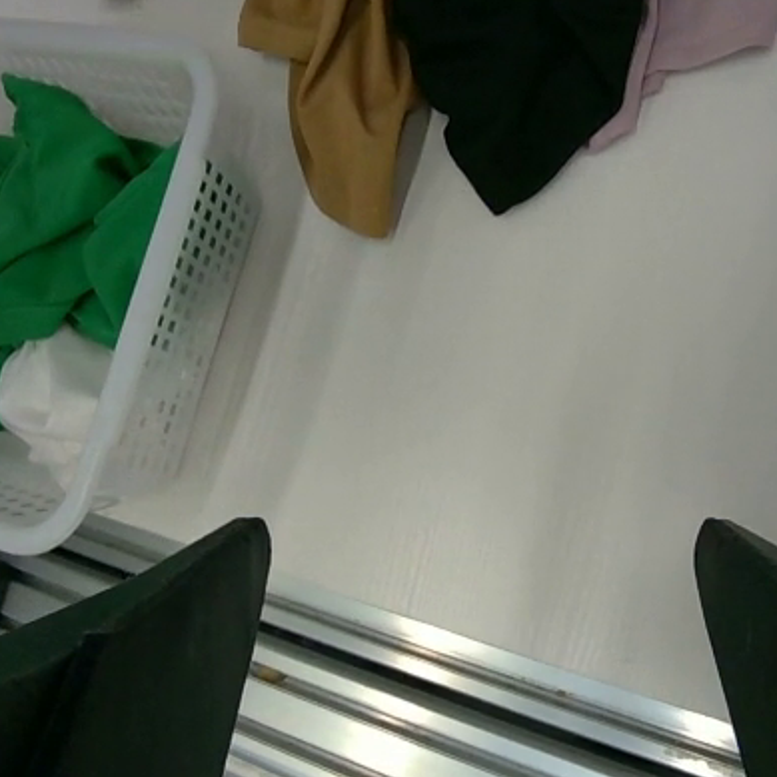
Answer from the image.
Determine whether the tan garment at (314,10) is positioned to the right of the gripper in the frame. Nope
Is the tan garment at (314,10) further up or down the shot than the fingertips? Up
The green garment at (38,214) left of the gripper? Yep
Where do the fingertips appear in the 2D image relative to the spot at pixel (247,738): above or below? Above
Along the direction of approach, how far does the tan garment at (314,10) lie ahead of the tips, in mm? About 410 millimeters
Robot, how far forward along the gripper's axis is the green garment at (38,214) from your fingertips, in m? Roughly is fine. About 0.28 meters
